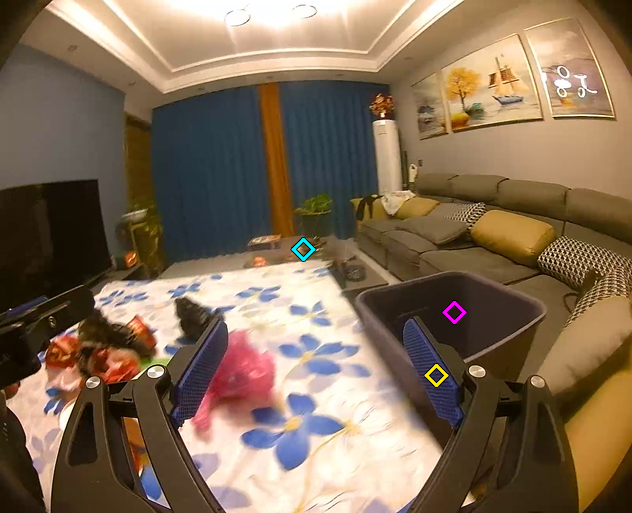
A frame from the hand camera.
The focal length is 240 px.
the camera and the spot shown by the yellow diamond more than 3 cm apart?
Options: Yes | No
Yes
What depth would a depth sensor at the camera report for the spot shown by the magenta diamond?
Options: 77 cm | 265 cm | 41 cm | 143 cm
41 cm
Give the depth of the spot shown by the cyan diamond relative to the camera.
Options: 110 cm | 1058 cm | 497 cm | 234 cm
110 cm
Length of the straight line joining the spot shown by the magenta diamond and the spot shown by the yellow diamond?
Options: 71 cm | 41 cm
41 cm
